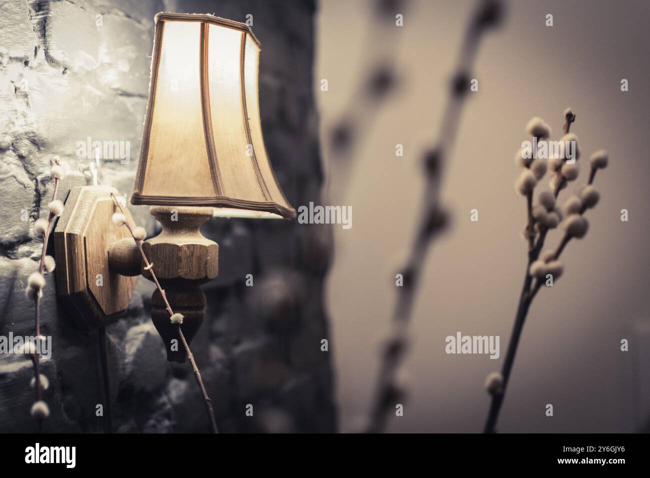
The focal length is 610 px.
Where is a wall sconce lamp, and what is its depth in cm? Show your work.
Pixel: (176, 179)
Edges: (103, 325), (244, 23)
Size in the image = √((244 - 103)² + (325 - 23)²) = 333 px
Real size ≈ 24.6 cm
Distance = focal length × real size / size in the image = 610 × 24.6 / 333 = 45.1 cm
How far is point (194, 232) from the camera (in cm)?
46.7
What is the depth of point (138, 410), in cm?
55.5
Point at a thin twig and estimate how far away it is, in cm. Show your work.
Pixel: (528, 302)
Edges: (486, 432), (574, 117)
Size in the image = √((574 - 486)² + (432 - 117)²) = 327 px
Real size ≈ 20.5 cm
Distance = focal length × real size / size in the image = 610 × 20.5 / 327 = 38.2 cm
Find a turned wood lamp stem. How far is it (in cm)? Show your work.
Pixel: (173, 271)
Edges: (169, 206), (177, 361)
Size in the image = √((177 - 169)² + (361 - 206)²) = 155 px
Real size ≈ 11.7 cm
Distance = focal length × real size / size in the image = 610 × 11.7 / 155 = 46.0 cm
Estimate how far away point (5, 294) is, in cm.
43.8
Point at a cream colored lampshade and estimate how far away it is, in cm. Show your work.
Pixel: (205, 122)
Edges: (192, 15), (219, 214)
Size in the image = √((219 - 192)² + (214 - 15)²) = 201 px
Real size ≈ 14.5 cm
Distance = focal length × real size / size in the image = 610 × 14.5 / 201 = 44.0 cm
